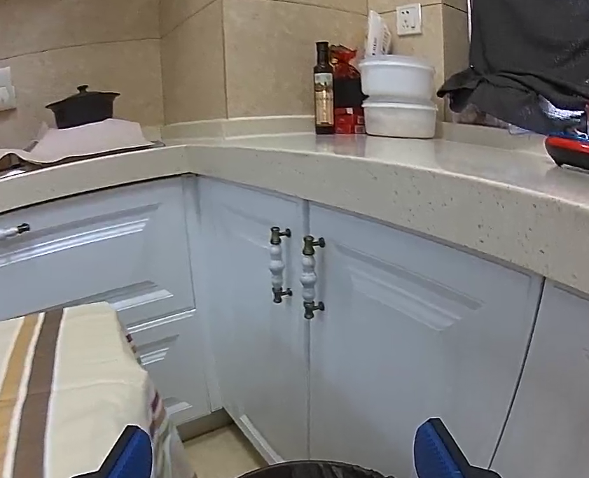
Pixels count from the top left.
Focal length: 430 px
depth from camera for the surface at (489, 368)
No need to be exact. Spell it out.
Thirty-seven centimetres.
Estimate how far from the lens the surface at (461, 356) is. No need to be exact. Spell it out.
Forty centimetres.
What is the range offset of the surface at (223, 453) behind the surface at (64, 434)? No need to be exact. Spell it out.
Seventy-two centimetres.
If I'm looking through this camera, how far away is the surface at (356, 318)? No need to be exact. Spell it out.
Fifty-three centimetres.
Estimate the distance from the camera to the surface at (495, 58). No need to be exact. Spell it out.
Ninety centimetres.
